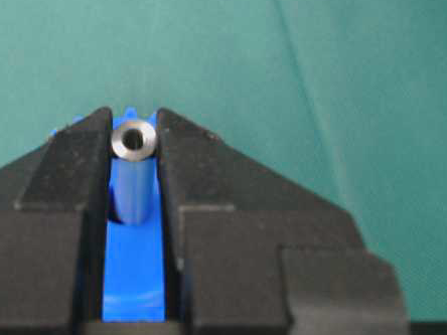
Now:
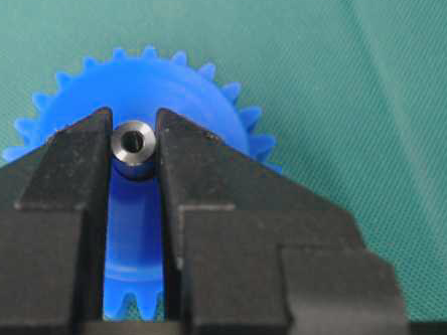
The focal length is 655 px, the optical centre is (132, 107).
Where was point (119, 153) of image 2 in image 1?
moved
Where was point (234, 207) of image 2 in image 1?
on the gripper
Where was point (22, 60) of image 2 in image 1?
[15, 117]
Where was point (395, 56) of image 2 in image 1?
[336, 117]
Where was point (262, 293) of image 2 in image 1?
on the gripper
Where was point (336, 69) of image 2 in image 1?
[286, 128]
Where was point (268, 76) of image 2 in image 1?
[227, 134]
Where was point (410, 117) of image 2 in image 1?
[347, 170]
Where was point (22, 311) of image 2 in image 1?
on the gripper
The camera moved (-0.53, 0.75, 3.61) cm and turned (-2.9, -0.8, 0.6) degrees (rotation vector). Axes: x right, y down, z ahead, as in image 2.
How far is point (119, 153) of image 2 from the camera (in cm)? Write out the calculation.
In image 1: it moved, so can't triangulate
Depth ≈ 14.2 cm
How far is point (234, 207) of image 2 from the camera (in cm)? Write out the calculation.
In image 1: it moves with the camera, so can't triangulate
Depth ≈ 9.8 cm
